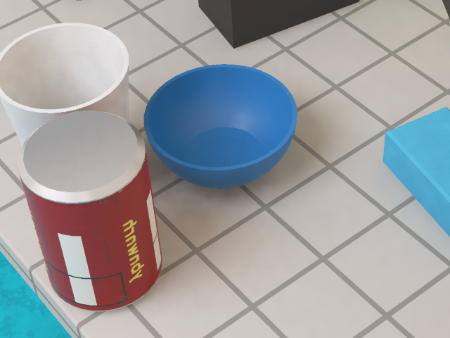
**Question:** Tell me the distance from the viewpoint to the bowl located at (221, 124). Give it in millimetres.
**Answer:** It's 761 millimeters away.

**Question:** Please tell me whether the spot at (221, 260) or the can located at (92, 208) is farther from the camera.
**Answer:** The spot at (221, 260), I'd say.

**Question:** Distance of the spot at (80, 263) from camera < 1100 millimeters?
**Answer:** yes

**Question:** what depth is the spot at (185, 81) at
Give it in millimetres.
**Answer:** Roughly 747 millimeters.

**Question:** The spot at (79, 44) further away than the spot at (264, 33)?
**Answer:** no

